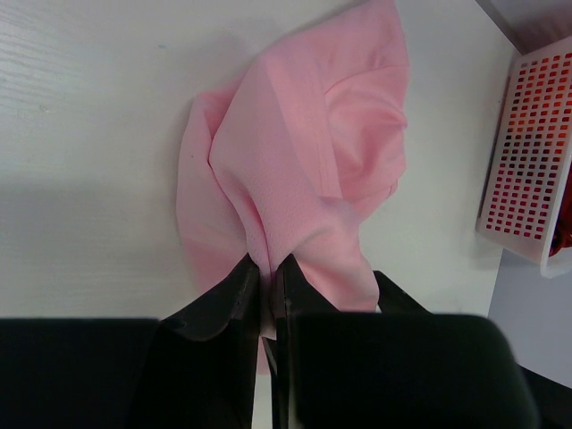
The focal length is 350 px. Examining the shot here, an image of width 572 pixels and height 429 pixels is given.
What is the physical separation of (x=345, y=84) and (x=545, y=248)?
14.33 inches

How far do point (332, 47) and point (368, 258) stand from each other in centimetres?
21.3

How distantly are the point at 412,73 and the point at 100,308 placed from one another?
0.36 meters

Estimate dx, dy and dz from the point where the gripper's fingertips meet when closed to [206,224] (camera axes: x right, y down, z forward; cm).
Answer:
(-4.4, -1.4, 7.8)

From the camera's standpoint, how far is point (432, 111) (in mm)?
403

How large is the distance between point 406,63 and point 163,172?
23.5cm

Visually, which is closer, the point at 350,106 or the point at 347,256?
the point at 347,256

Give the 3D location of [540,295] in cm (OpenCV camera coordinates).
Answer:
(48.4, 14.1, 64.8)

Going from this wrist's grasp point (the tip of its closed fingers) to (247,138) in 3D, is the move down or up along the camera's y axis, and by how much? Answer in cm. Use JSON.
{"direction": "up", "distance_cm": 5.8}

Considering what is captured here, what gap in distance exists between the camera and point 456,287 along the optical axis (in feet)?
1.78

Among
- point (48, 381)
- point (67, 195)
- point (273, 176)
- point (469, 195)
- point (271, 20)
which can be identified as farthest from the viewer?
point (469, 195)

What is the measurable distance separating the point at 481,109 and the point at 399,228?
230 millimetres

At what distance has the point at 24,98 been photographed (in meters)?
0.17

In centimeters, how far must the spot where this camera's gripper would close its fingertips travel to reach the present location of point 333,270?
3.1

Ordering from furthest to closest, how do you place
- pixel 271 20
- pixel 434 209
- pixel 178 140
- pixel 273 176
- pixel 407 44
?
pixel 434 209
pixel 407 44
pixel 271 20
pixel 178 140
pixel 273 176

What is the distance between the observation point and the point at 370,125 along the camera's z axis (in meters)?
0.30

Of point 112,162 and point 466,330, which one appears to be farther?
point 112,162

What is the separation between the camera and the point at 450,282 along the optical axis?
529mm

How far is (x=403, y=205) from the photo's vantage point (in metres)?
0.40

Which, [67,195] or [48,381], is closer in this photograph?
[48,381]

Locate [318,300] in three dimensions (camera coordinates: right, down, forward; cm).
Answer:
(0.9, 2.1, 9.1)

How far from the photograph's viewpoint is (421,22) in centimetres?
35.7

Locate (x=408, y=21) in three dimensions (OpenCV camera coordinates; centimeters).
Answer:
(12.5, -19.8, 34.3)

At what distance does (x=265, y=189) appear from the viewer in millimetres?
149

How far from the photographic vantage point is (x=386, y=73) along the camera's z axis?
30.2cm

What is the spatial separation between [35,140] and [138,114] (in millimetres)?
54

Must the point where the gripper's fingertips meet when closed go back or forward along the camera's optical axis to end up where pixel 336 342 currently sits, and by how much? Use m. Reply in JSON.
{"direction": "back", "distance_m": 0.115}
